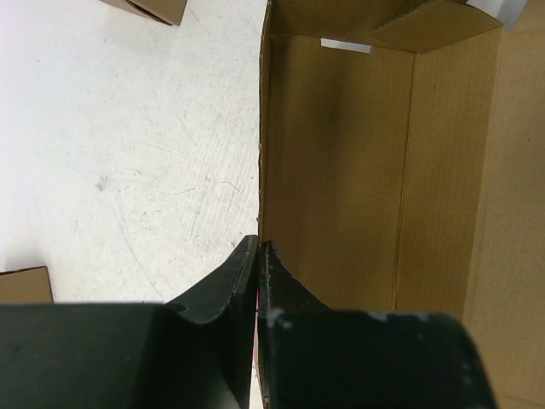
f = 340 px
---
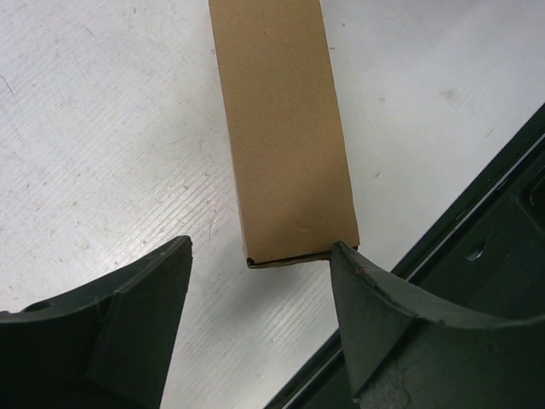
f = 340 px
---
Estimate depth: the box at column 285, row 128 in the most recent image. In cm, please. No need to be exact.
16

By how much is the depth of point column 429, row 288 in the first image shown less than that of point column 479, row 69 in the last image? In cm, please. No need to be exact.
8

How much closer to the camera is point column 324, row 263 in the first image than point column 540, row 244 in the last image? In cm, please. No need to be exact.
6

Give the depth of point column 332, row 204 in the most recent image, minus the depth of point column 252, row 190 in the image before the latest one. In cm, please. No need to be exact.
-10

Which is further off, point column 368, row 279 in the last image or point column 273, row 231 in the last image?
point column 273, row 231 in the last image

